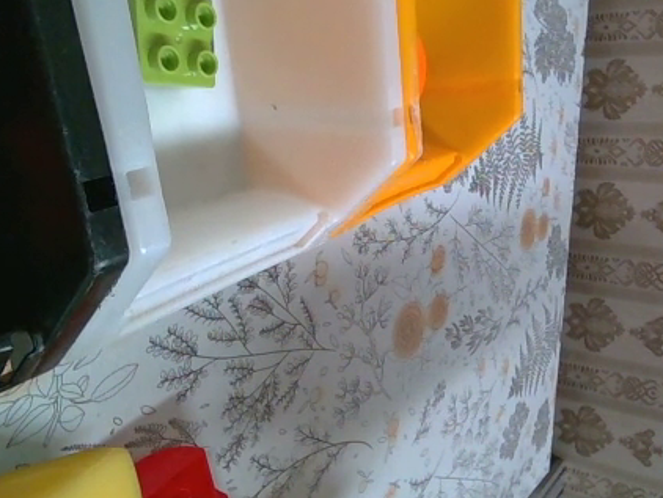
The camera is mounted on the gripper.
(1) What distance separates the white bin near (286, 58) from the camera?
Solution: Relative to the camera, the white bin near (286, 58) sits at a depth of 0.241 m.
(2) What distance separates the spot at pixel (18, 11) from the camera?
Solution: Relative to the camera, the spot at pixel (18, 11) sits at a depth of 0.125 m.
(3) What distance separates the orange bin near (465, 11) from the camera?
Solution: Relative to the camera, the orange bin near (465, 11) sits at a depth of 0.310 m.
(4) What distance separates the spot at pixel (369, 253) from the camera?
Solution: Relative to the camera, the spot at pixel (369, 253) sits at a depth of 0.360 m.
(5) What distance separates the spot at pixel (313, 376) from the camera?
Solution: Relative to the camera, the spot at pixel (313, 376) sits at a depth of 0.332 m.
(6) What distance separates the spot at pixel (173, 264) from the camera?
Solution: Relative to the camera, the spot at pixel (173, 264) sits at a depth of 0.198 m.
